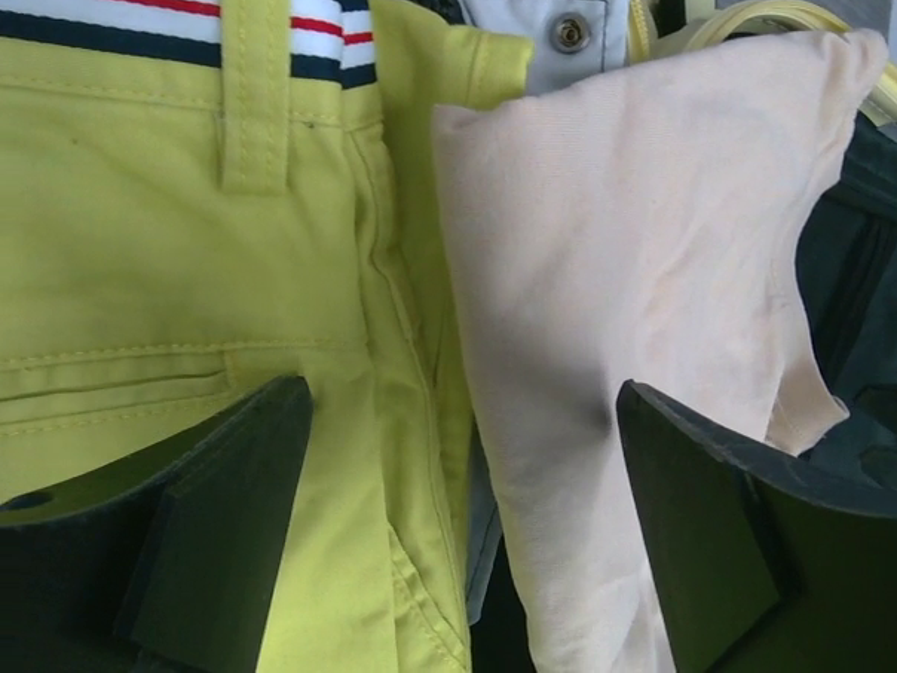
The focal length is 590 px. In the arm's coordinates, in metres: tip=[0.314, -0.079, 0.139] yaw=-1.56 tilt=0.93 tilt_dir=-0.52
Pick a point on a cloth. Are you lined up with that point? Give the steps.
Cloth: pixel (199, 233)
Going straight down, the gripper lands at: (406, 370)
Offset right in the image ≈ -0.058 m
Offset up in the image ≈ 0.040 m
Image right, in the arm's axes = (cos(yaw), sin(yaw)) = (cos(-1.56), sin(-1.56)) = (0.011, -1.000)
Image up, in the arm's axes = (-sin(yaw), cos(yaw)) = (1.000, 0.011)
Move = offset right * image right + offset up * image up = -0.058 * (0.011, -1.000) + 0.040 * (1.000, 0.011) = (0.039, 0.058) m
New position = tip + move = (0.314, -0.079) + (0.039, 0.058) = (0.353, -0.021) m
Length of the move = sqrt(0.039^2 + 0.058^2) = 0.070 m
Lined up (within 0.02 m)? 0.070 >= 0.02, so no
